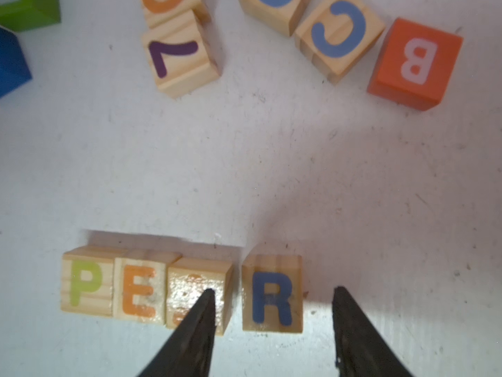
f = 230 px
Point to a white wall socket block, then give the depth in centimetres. not found
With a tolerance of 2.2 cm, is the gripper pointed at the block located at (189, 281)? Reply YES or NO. NO
